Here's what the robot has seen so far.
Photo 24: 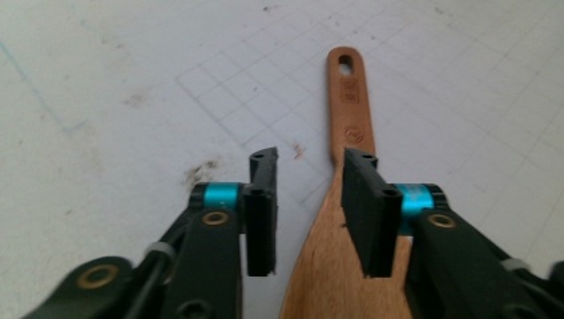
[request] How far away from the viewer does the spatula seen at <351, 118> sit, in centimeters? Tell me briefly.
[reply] Depth: 17.1 centimeters.
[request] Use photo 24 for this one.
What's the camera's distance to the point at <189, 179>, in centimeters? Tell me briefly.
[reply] Looks like 15.7 centimeters.
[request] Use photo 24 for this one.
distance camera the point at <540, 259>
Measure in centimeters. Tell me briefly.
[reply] Its depth is about 14.2 centimeters.
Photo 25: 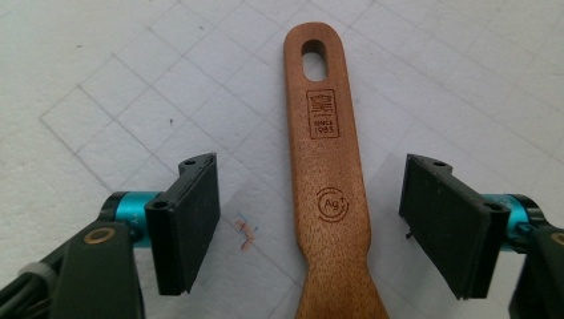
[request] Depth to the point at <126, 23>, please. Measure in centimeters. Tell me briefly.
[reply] Looks like 13.4 centimeters.
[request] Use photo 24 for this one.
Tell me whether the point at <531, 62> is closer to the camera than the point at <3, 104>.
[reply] no
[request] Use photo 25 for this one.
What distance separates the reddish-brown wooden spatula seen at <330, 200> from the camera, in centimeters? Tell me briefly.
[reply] Somewhere near 9.9 centimeters.
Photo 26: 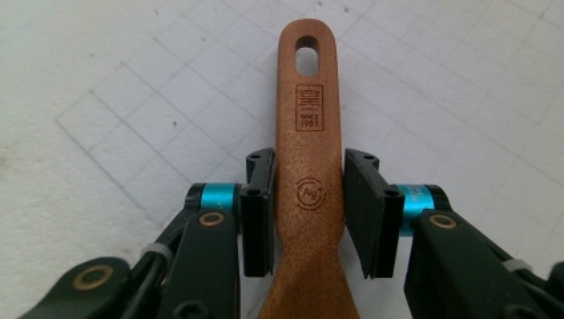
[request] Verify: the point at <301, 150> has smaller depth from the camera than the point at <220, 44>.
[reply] yes
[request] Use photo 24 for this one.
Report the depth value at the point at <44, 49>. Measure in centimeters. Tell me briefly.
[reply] Around 20.4 centimeters.
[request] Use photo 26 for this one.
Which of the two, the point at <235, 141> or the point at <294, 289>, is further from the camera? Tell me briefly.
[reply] The point at <235, 141> is more distant.
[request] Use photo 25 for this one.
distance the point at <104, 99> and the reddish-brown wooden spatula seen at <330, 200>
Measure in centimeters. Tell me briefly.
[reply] Approximately 10.3 centimeters.
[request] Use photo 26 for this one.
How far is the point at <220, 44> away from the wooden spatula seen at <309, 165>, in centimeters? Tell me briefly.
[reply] Best guess: 8.8 centimeters.
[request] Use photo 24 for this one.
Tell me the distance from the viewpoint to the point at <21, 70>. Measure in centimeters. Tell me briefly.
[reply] Maybe 19.4 centimeters.
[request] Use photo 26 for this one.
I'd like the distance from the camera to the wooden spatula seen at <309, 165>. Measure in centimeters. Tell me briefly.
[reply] Estimated at 9.3 centimeters.
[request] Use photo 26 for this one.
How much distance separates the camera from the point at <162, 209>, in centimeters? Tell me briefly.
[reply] Approximately 11.7 centimeters.
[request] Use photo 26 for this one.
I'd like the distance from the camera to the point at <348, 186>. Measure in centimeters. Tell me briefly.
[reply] It's roughly 8.9 centimeters from the lens.
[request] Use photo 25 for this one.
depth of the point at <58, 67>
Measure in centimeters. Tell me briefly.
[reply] I'd say 12.7 centimeters.
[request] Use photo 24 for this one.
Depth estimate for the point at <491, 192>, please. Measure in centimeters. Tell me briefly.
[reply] Maybe 16.0 centimeters.
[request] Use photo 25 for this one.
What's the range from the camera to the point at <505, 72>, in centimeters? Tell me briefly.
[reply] I'd estimate 12.3 centimeters.
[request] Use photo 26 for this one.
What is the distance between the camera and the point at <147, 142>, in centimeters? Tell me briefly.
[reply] About 12.7 centimeters.
